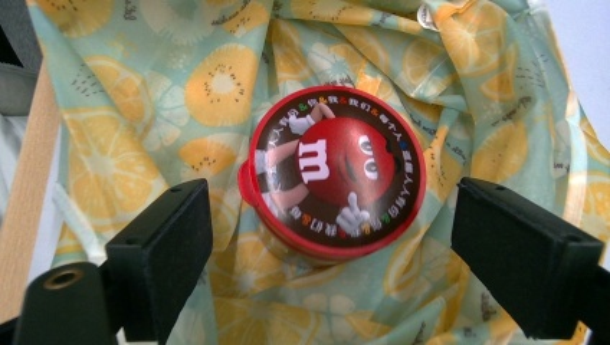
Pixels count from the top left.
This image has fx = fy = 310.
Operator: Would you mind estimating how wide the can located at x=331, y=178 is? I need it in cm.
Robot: A grasp on the can located at x=331, y=178 requires a jaw opening of about 6.2cm.
